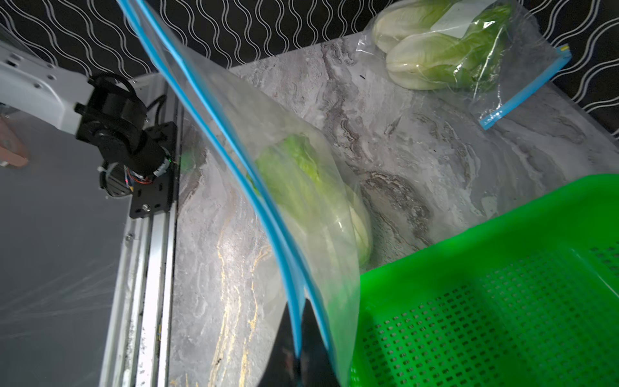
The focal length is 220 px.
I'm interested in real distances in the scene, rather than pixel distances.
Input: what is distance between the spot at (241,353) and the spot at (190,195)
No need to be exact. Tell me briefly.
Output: roughly 10 inches
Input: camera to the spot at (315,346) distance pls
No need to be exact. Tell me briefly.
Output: Approximately 3 inches.
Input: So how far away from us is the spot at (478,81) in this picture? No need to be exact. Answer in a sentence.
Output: The depth is 13 inches.
